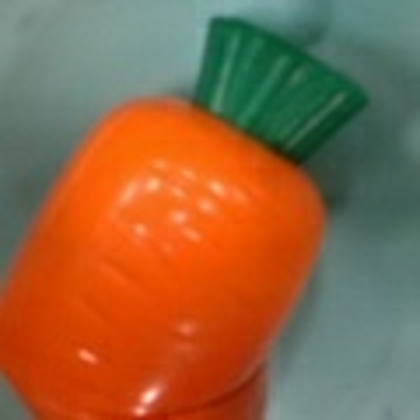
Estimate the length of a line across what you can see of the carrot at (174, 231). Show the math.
True span ≈ 3.2 cm
Edge pixels: (54, 190), (305, 277)
Span in pixels = sqrt((305 - 54)^2 + (277 - 190)^2) = 266 px
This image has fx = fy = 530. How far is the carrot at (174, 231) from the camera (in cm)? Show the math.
Depth = focal length * true span / span in pixels = 530 * 3.2 / 266 = 6.4 cm
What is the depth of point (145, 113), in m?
0.061
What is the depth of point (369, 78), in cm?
8.6
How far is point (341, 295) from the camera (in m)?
0.099
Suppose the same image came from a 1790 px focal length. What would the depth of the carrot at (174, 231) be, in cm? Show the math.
Depth = focal length * true span / span in pixels = 1790 * 3.2 / 266 = 21.5 cm
